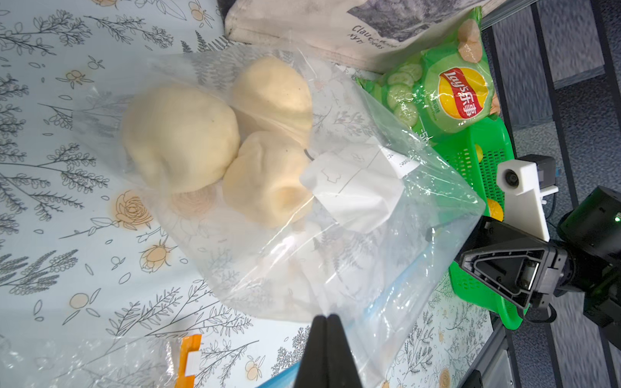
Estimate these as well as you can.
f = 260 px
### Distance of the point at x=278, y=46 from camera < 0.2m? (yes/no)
no

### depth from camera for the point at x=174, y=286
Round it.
22cm

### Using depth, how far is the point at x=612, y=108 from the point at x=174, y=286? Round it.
80cm

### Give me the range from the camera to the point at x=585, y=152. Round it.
52cm

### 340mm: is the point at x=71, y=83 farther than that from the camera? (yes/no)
no

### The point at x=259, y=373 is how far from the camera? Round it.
25cm

